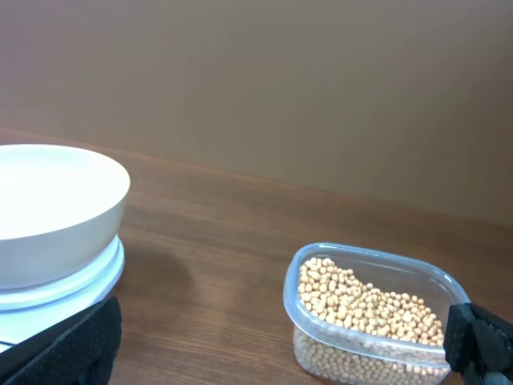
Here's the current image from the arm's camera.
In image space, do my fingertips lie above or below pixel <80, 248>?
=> In the picture, the fingertips are below pixel <80, 248>.
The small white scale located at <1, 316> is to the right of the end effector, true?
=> No
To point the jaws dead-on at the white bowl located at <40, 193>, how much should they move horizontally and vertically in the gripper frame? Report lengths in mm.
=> To line the gripper up with the white bowl located at <40, 193> in its own frame, it should move 261 millimetres to the left and 78 millimetres down.
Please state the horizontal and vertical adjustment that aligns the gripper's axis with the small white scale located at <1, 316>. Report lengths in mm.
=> Move 220 millimetres to the left and 123 millimetres down.
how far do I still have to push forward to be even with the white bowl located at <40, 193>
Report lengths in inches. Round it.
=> The white bowl located at <40, 193>: 10 inches.
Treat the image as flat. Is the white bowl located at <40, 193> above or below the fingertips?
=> In the image, the white bowl located at <40, 193> is above the fingertips.
